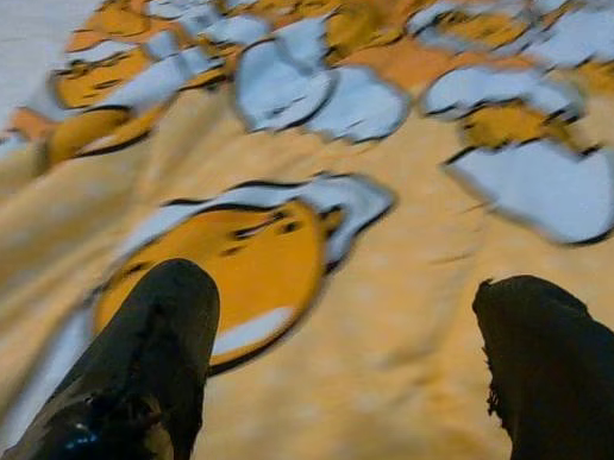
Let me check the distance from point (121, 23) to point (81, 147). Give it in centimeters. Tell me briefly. From point (121, 23) to point (81, 147) it is 39.0cm.
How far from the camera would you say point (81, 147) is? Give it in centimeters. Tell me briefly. Point (81, 147) has a depth from the camera of 35.4cm.
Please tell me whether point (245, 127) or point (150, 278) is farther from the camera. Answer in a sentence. Between point (245, 127) and point (150, 278), the more distant from the lens is point (245, 127).
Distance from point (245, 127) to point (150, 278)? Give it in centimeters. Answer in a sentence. The segment joining point (150, 278) and point (245, 127) has a length of 33.6cm.
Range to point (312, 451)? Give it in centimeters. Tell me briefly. The distance between the lens and point (312, 451) is 21.6cm.
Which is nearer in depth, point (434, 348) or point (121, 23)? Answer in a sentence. In this photo, of point (434, 348) and point (121, 23), the one closer to the camera is point (434, 348).
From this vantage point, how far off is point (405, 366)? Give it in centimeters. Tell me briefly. The depth of point (405, 366) is 24.4cm.
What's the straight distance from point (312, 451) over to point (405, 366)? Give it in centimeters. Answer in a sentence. The direct distance between point (312, 451) and point (405, 366) works out to 6.3cm.
